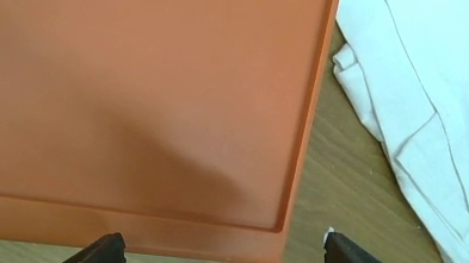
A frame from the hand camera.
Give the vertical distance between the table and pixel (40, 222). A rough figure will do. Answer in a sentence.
Its height is 15 centimeters.

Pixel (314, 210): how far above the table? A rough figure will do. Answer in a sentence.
It's 0 centimeters up.

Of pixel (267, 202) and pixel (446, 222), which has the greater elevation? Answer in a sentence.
It's pixel (267, 202).

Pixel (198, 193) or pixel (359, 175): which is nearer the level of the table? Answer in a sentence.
It's pixel (359, 175).

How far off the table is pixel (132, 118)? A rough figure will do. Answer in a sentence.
Its height is 14 centimeters.

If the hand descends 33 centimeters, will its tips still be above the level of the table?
No.

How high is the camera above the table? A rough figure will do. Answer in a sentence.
It's 31 centimeters up.

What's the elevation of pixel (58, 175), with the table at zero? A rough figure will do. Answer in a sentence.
Its height is 14 centimeters.

